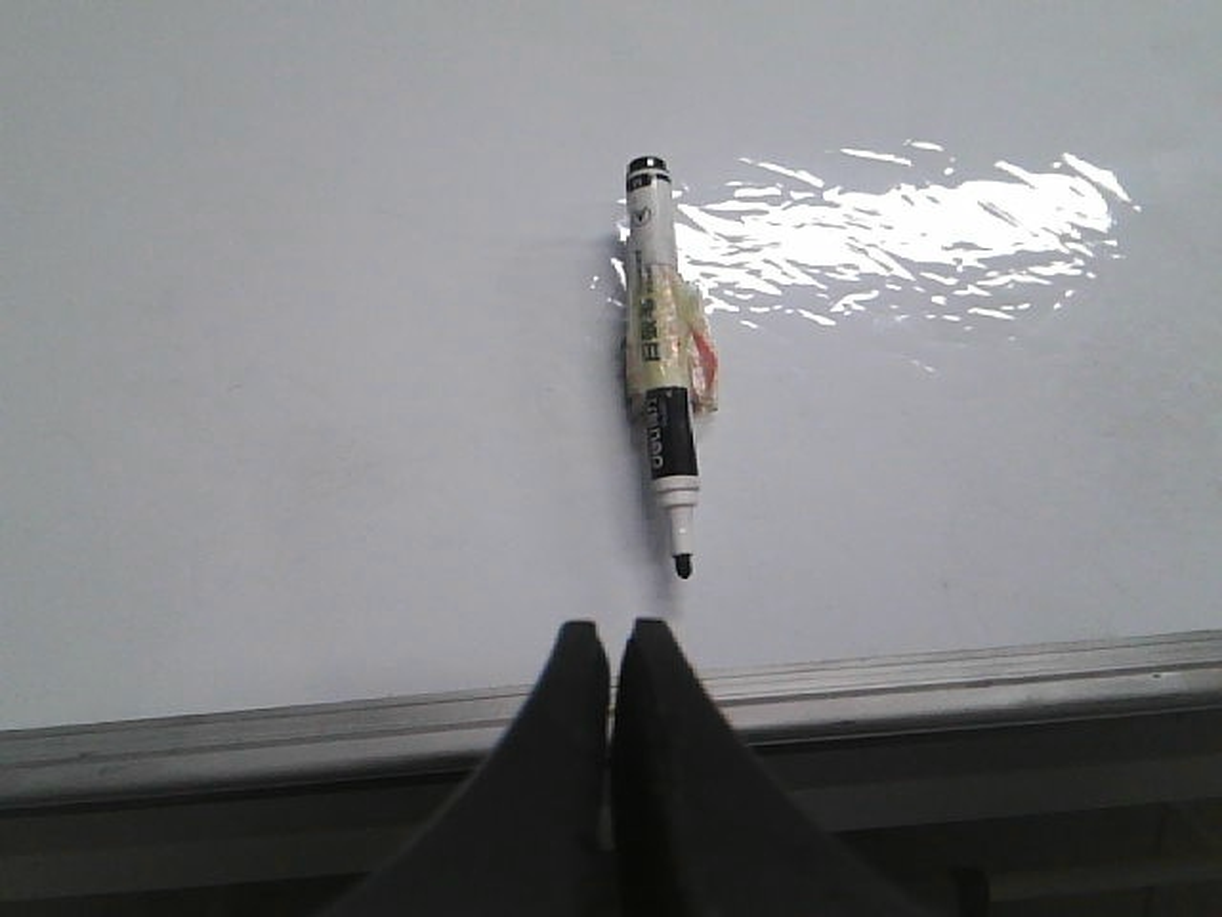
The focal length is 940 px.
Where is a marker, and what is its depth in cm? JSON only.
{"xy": [659, 352], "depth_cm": 28.6}
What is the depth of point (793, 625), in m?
0.29
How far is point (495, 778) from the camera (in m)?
0.08
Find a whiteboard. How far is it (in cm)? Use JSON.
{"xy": [319, 457], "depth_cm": 30.1}
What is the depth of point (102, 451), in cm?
29.9
